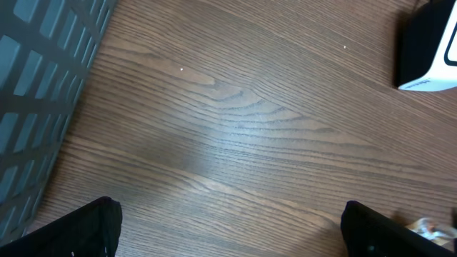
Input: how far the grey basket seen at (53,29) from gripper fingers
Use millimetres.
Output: About 146 millimetres.
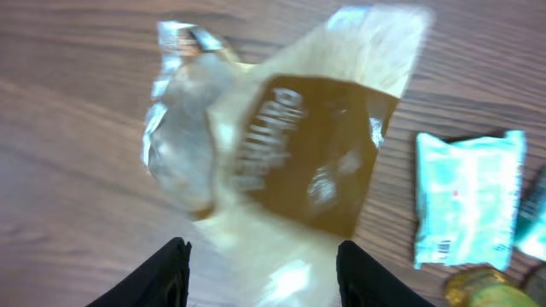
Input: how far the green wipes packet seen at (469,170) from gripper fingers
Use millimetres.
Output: About 207 millimetres.
